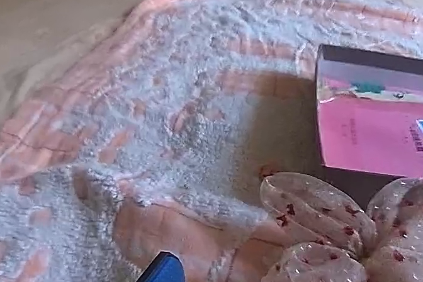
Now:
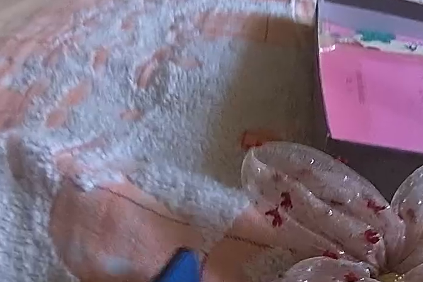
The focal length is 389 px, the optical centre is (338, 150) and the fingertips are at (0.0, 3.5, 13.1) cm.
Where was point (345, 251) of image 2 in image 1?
[332, 242]
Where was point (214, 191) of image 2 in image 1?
[241, 208]
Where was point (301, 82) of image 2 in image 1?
[304, 128]
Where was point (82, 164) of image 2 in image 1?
[139, 188]
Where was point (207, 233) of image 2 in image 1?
[237, 235]
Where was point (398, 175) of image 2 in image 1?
[374, 190]
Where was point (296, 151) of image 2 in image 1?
[297, 177]
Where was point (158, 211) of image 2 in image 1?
[200, 221]
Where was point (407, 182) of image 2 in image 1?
[379, 194]
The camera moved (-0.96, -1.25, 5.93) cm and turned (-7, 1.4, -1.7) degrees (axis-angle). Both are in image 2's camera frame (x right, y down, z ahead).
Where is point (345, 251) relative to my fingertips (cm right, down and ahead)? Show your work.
Match in image 1: (332, 242)
Lens distortion: small
With the camera's turn undone = (332, 242) rotated by (7, -1.4, 1.7) degrees = (321, 193)
Disparity in y = 193 - 251 = -58 px
Pixels from centre = 193 - 150 = 43 px
Depth = (focal length * move down - pixels from centre * move ahead) / disparity = (389 * (-1.25) - 43 * 5.93) / (-58) = (-486.25 - 254.99) / (-58) = -741.24 / (-58) = 12.8 cm
Right of the camera = (x - centre x) * depth / focal length = (345 - 338) * 12.8 / 389 = 0.2 cm
Down from the camera = (y - centre y) * depth / focal length = (251 - 150) * 12.8 / 389 = 3.3 cm
Offset = (right, down, depth) - fingertips = (0.2, 3.3, 12.8) - (0.0, 3.5, 13.1) = (0.2, -0.2, -0.3) cm
Between the fingers? yes
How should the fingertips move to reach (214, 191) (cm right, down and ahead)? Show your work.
Match in image 1: (241, 208)
Lens distortion: small
With the camera's turn undone = (241, 208) rotated by (7, -1.4, 1.7) degrees = (231, 157)
Disparity in y = 157 - 191 = -34 px
Pixels from centre = 157 - 150 = 7 px
Depth = (focal length * move down - pixels from centre * move ahead) / disparity = (389 * (-1.25) - 7 * 5.93) / (-34) = (-486.25 - 41.51) / (-34) = -527.76 / (-34) = 15.5 cm
Right of the camera: about -5.1 cm
Down from the camera: about 1.7 cm
Offset = (right, down, depth) - fingertips = (-5.1, 1.7, 15.5) - (0.0, 3.5, 13.1) = (-5.1, -1.8, 2.4) cm
Between the fingers? no
